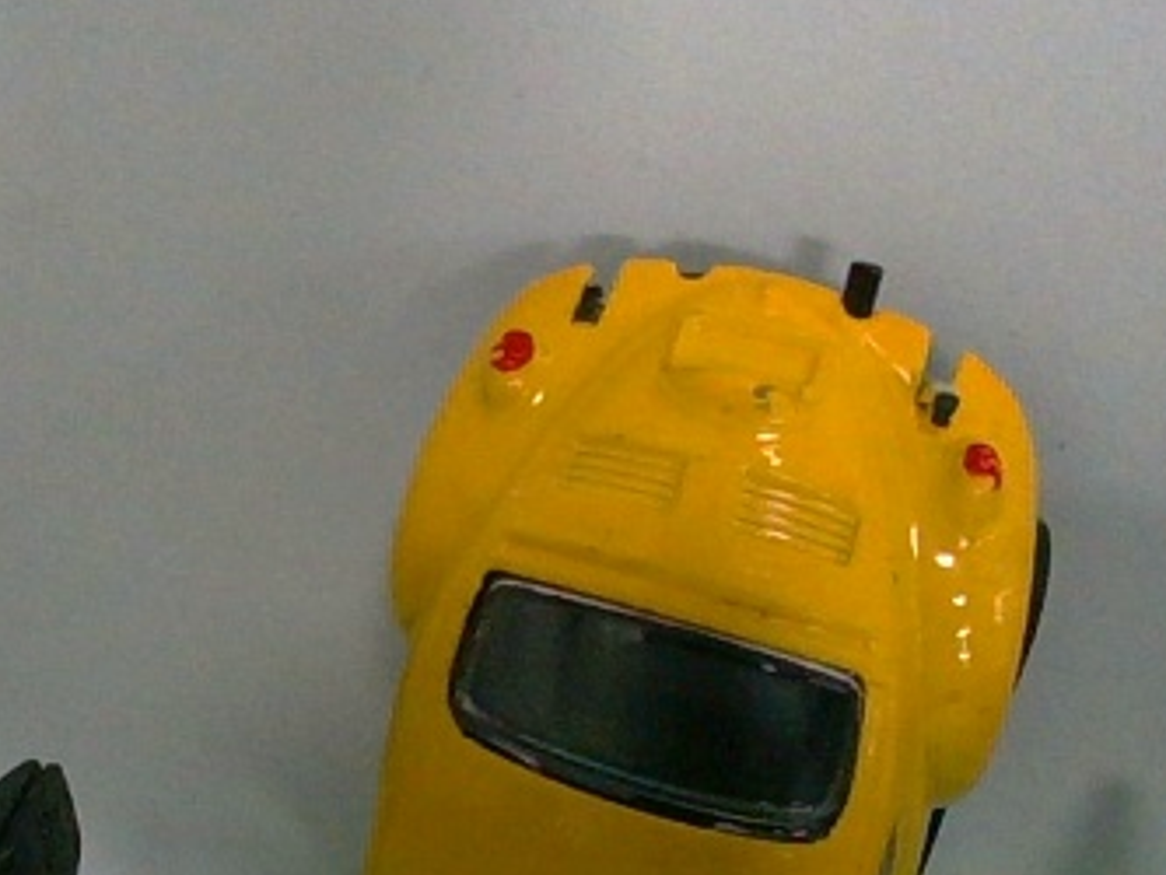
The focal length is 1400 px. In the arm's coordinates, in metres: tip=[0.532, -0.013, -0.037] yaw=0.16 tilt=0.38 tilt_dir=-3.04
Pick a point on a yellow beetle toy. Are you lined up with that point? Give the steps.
Yellow beetle toy: pixel (684, 778)
Where the gripper would land: (611, 772)
Error right in the picture: about 0.008 m
Error up in the picture: about 0.011 m
Picture right, in the arm's axes = (cos(yaw), sin(yaw)) = (cos(0.16), sin(0.16)) = (0.987, 0.159)
Picture up, in the arm's axes = (-sin(yaw), cos(yaw)) = (-0.159, 0.987)
Move = error right * picture right + error up * picture up = 0.008 * (0.987, 0.159) + 0.011 * (-0.159, 0.987) = (0.006, 0.012) m
Target = tip + move = (0.532, -0.013) + (0.006, 0.012) = (0.538, -0.001) m
Distance to move = sqrt(0.006^2 + 0.012^2) = 0.013 m
Lined up (within 0.02 m)? 0.013 < 0.02, so yes
